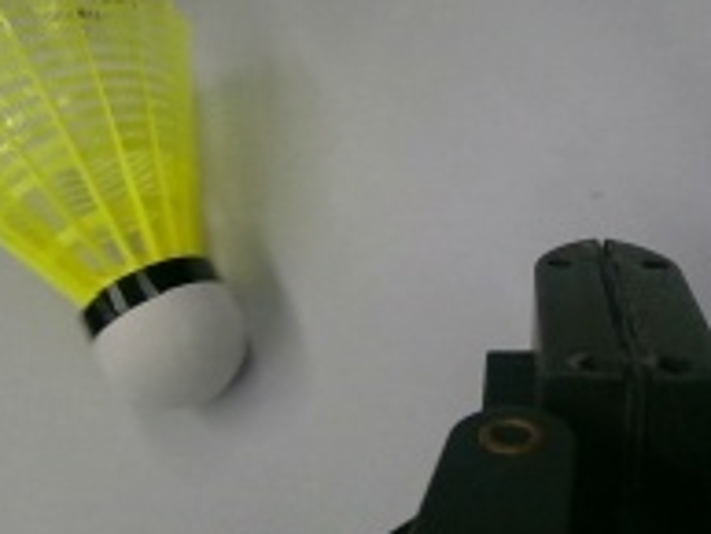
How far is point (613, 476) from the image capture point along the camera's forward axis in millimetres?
73

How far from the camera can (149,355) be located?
0.162 metres

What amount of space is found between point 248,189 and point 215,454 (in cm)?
6.0

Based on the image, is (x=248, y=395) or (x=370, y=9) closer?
(x=248, y=395)

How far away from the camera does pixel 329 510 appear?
155 millimetres

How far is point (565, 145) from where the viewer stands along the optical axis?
0.537 feet

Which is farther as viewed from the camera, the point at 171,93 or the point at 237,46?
the point at 237,46

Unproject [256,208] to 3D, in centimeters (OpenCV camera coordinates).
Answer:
(-2.1, -1.3, 19.0)

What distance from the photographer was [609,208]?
6.07 inches

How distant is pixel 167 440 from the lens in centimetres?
17.6

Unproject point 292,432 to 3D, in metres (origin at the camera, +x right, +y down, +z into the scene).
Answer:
(-0.011, 0.033, 0.164)

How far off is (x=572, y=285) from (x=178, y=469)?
10.8cm

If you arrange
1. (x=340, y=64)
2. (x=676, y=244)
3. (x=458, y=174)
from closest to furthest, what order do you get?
(x=676, y=244), (x=458, y=174), (x=340, y=64)

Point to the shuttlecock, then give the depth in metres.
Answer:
[53,152], 0.166 metres

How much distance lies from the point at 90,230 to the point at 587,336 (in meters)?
0.115

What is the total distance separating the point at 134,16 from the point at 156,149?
2.8 centimetres

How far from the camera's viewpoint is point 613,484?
0.073 m

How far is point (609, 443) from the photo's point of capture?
73 mm
